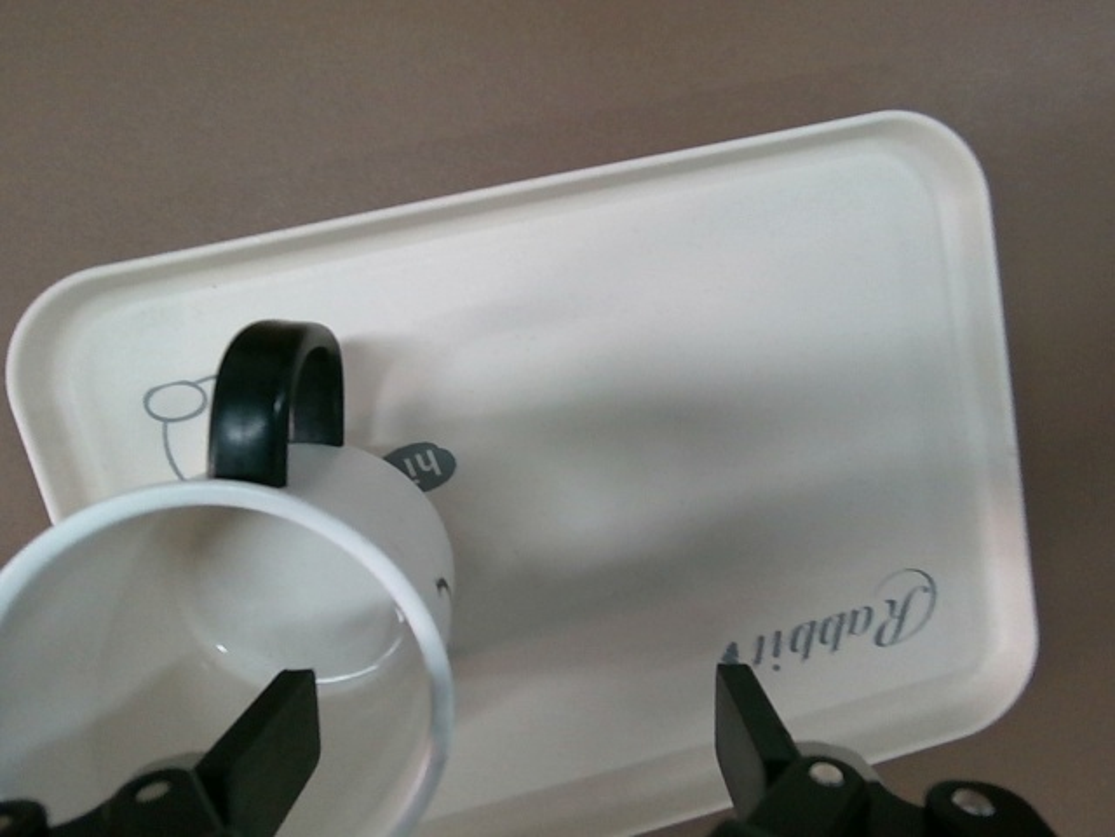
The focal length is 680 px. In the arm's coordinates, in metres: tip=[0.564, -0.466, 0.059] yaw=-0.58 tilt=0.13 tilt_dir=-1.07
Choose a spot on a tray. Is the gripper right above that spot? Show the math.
Tray: at (697, 349)
Where the gripper would land: (511, 584)
Gap right in the picture ~ 0.064 m
Gap up in the picture ~ 0.076 m
Picture right, in the arm's axes = (cos(yaw), sin(yaw)) = (cos(-0.58), sin(-0.58)) = (0.836, -0.548)
Picture up, in the arm's axes = (-sin(yaw), cos(yaw)) = (0.548, 0.836)
Move = gap right * picture right + gap up * picture up = 0.064 * (0.836, -0.548) + 0.076 * (0.548, 0.836) = (0.095, 0.028) m
Goal = tip + move = (0.564, -0.466) + (0.095, 0.028) = (0.659, -0.438) m
Distance to move = sqrt(0.095**2 + 0.028**2) = 0.099 m
Lined up (within 0.02 m)? 0.099 >= 0.02, so no
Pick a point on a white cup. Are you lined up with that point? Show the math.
White cup: at (209, 609)
Where the gripper would land: (511, 584)
Gap right in the picture ~ -0.097 m
Gap up in the picture ~ -0.001 m
Picture right, in the arm's axes = (cos(yaw), sin(yaw)) = (cos(-0.58), sin(-0.58)) = (0.836, -0.548)
Picture up, in the arm's axes = (-sin(yaw), cos(yaw)) = (0.548, 0.836)
Move = gap right * picture right + gap up * picture up = -0.097 * (0.836, -0.548) + (-0.001) * (0.548, 0.836) = (-0.082, 0.052) m
Goal = tip + move = (0.564, -0.466) + (-0.082, 0.052) = (0.482, -0.414) m
Distance to move = sqrt((-0.082)**2 + 0.052**2) = 0.097 m
Lined up (within 0.02 m)? 0.097 >= 0.02, so no
